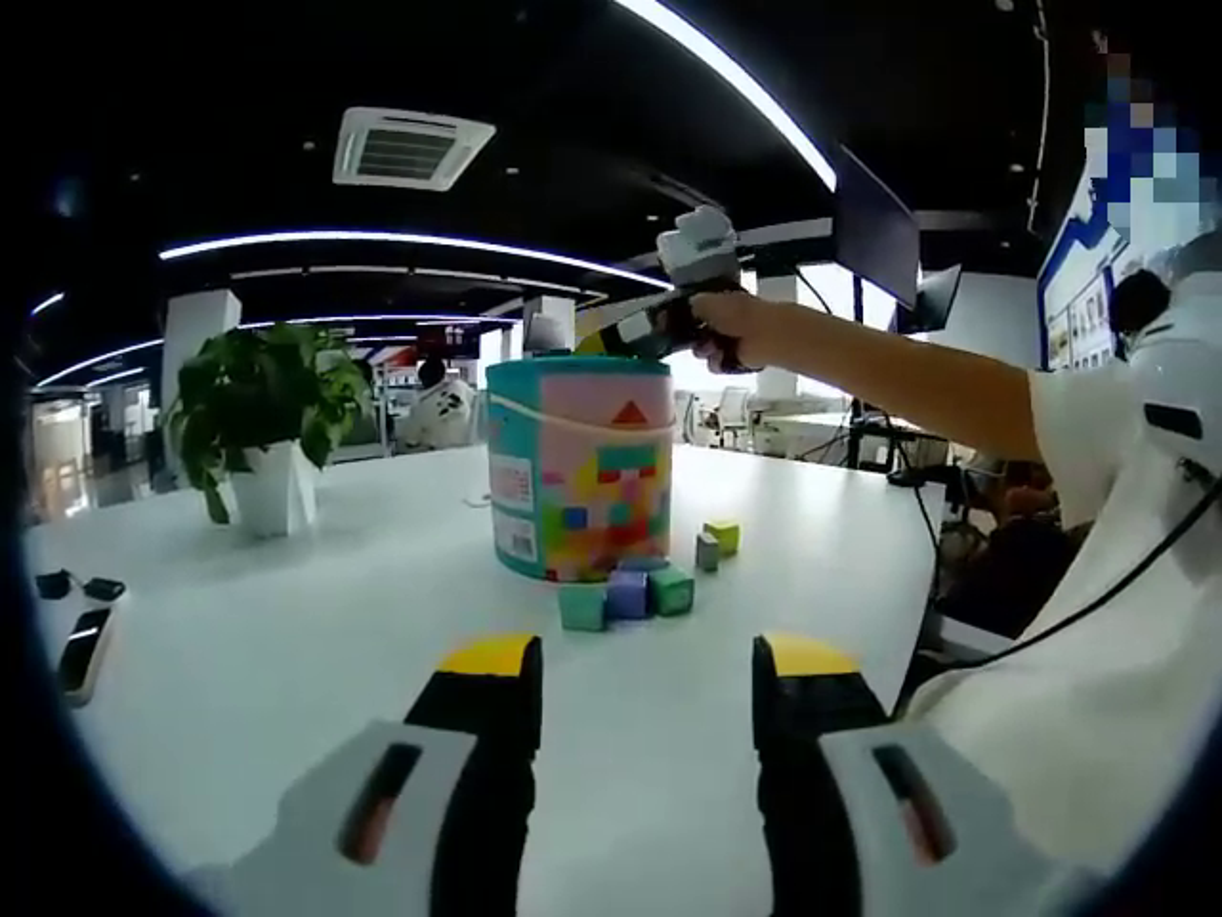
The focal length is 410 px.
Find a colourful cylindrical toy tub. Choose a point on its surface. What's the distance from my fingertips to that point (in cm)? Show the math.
Where the fingertips would meet: at (630, 621), depth ≈ 12.4 cm
Colourful cylindrical toy tub: at (579, 425), depth ≈ 33.1 cm
Forward = object depth - fingertip depth = 33.1 - 12.4 = 20.7 cm
Right of the fingertips ≈ -4.6 cm
Down from the fingertips ≈ -8.3 cm
Straight-line distance = √(forward² + right² + down²) = √(20.7² + (-4.6)² + (-8.3)²) = 22.8 cm
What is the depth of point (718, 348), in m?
0.355
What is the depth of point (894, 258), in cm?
95.1
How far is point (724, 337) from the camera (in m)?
0.347
